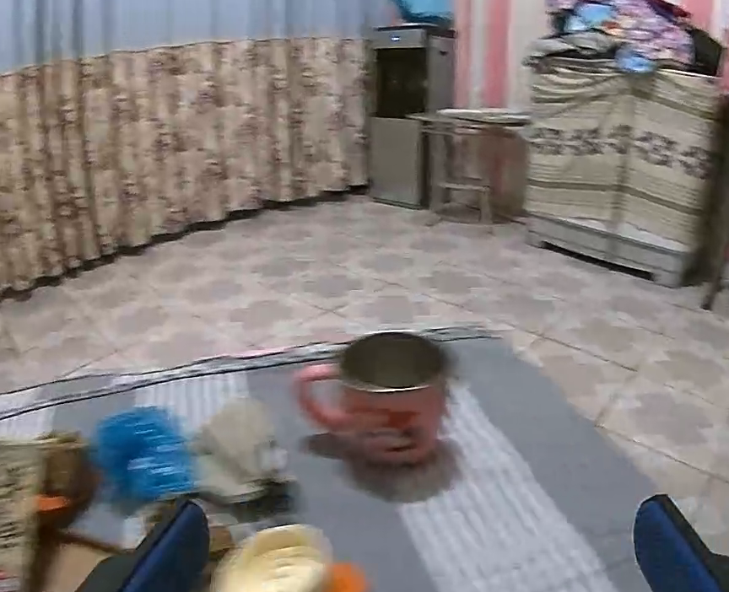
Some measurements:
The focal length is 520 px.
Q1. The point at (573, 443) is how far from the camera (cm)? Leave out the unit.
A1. 34.5

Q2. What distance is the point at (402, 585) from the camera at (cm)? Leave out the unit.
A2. 24.6

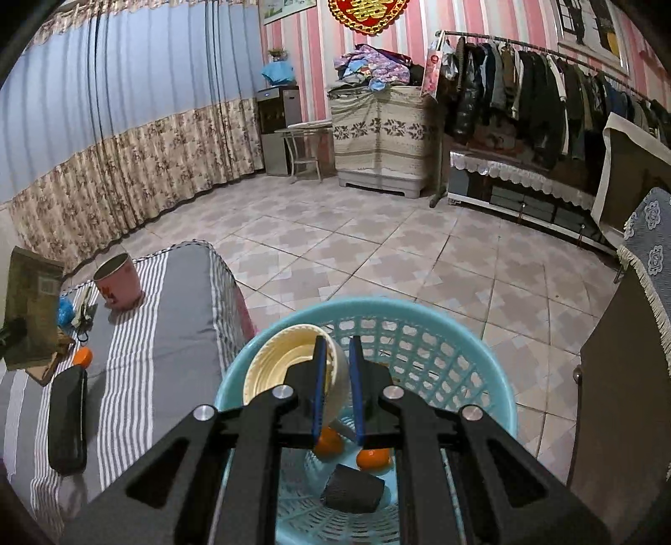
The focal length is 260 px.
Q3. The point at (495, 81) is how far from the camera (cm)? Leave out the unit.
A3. 97.1

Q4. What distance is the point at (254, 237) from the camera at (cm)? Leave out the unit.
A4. 151.2

